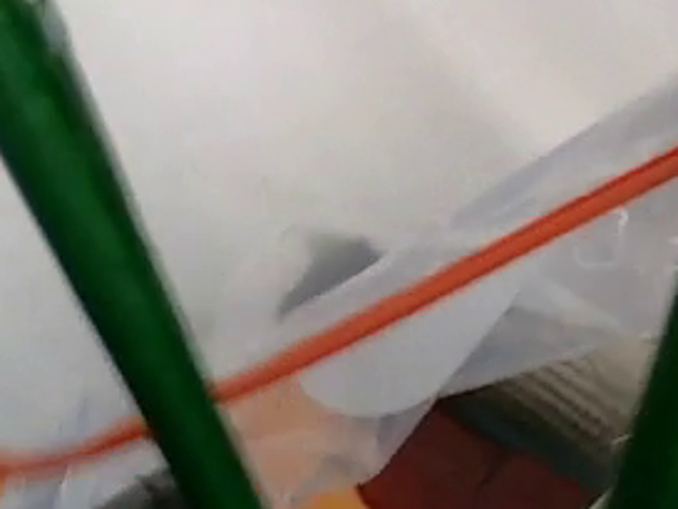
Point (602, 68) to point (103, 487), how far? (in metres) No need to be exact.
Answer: 0.30
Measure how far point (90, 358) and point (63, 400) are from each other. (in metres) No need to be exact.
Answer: 0.02
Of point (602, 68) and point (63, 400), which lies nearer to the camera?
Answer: point (63, 400)
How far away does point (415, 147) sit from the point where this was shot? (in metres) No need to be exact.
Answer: 0.43
